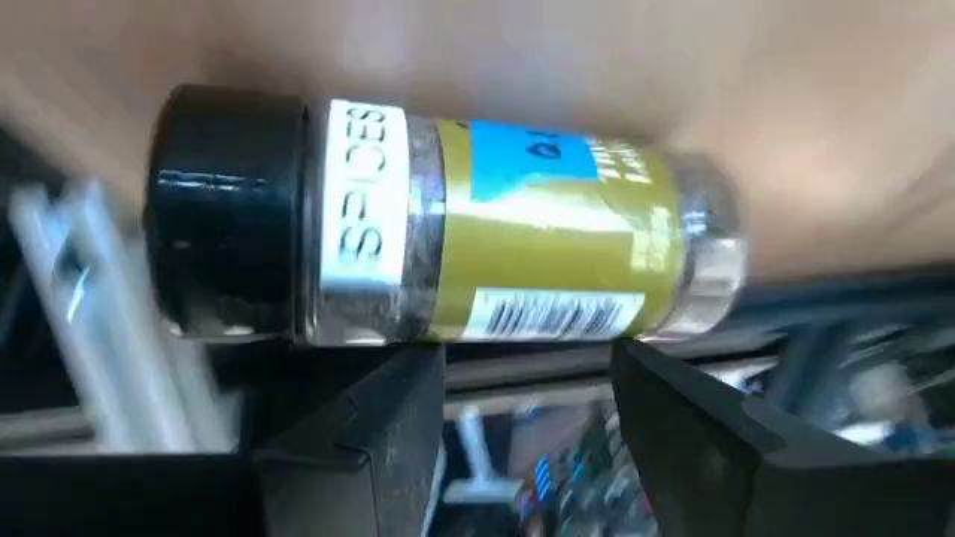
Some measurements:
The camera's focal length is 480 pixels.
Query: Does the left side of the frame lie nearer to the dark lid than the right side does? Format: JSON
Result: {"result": "yes"}
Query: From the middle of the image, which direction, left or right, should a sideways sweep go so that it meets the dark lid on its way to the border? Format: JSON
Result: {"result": "left"}
